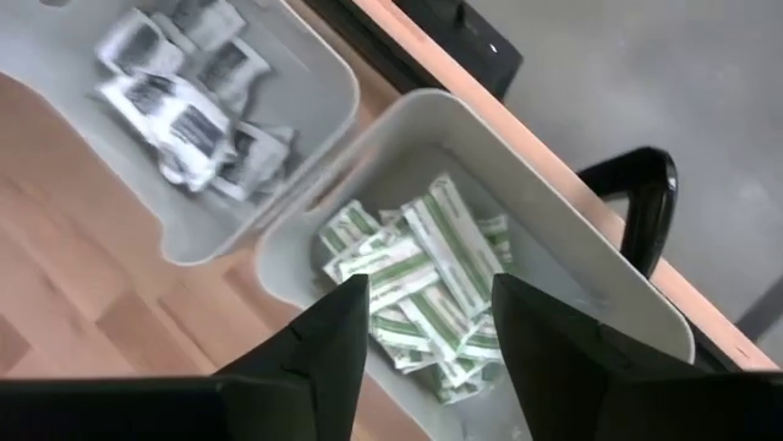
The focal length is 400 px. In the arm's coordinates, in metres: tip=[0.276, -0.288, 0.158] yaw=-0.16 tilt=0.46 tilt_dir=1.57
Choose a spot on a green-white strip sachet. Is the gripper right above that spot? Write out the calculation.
Green-white strip sachet: at (398, 267)
Where the gripper would land: (433, 270)
Gap right in the image ≈ -0.021 m
Gap up in the image ≈ 0.002 m
Image right, in the arm's axes = (cos(yaw), sin(yaw)) = (cos(-0.16), sin(-0.16)) = (0.987, -0.159)
Image up, in the arm's axes = (-sin(yaw), cos(yaw)) = (0.159, 0.987)
Move = gap right × image right + gap up × image up = -0.021 × (0.987, -0.159) + 0.002 × (0.159, 0.987) = (-0.020, 0.005) m
New position = tip + move = (0.276, -0.288) + (-0.020, 0.005) = (0.256, -0.283) m
Length of the move = √((-0.020)² + 0.005²) = 0.021 m
Lined up (within 0.02 m)? 0.021 ≥ 0.02, so no
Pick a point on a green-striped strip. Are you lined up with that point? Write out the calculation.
Green-striped strip: at (460, 251)
Where the gripper would land: (433, 270)
Gap right in the image ≈ 0.015 m
Gap up in the image ≈ 0.012 m
Image right, in the arm's axes = (cos(yaw), sin(yaw)) = (cos(-0.16), sin(-0.16)) = (0.987, -0.159)
Image up, in the arm's axes = (-sin(yaw), cos(yaw)) = (0.159, 0.987)
Move = gap right × image right + gap up × image up = 0.015 × (0.987, -0.159) + 0.012 × (0.159, 0.987) = (0.017, 0.009) m
New position = tip + move = (0.276, -0.288) + (0.017, 0.009) = (0.293, -0.279) m
Length of the move = √(0.017² + 0.009²) = 0.019 m
Lined up (within 0.02 m)? 0.019 < 0.02, so yes
